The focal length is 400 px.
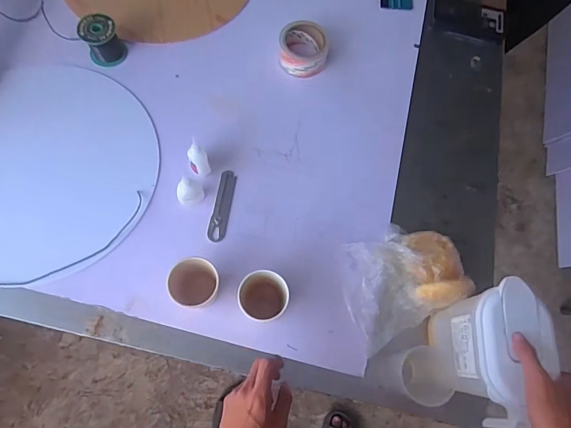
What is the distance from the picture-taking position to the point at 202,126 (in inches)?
30.07

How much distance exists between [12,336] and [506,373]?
4.738 ft

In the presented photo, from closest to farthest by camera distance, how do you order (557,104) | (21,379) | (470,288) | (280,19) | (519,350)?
(519,350) < (470,288) < (280,19) < (21,379) < (557,104)

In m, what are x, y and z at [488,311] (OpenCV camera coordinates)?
(0.251, 0.120, 0.495)

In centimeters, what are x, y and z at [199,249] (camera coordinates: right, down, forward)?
(-14.7, 6.0, 67.9)

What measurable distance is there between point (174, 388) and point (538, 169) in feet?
5.478

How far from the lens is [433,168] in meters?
0.803

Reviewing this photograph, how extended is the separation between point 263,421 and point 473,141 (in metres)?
0.653

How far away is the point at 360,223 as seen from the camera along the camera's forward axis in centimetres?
69.4

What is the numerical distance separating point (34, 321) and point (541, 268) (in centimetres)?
163.3

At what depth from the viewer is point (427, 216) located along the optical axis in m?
0.772

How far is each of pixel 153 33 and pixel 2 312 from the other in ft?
1.915

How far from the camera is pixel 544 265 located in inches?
60.43

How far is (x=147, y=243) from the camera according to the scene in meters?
0.682

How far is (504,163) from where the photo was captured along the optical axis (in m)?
1.675

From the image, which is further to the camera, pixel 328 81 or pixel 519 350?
pixel 328 81

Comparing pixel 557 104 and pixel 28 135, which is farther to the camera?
pixel 557 104

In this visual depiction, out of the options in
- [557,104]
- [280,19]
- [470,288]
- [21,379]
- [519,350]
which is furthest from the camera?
[557,104]

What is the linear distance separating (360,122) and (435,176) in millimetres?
186

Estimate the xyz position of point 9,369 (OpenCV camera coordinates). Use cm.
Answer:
(-90.9, 51.3, 131.3)

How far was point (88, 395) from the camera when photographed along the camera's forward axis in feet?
4.209

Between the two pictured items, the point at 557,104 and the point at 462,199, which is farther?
the point at 557,104

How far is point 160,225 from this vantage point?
2.263 ft
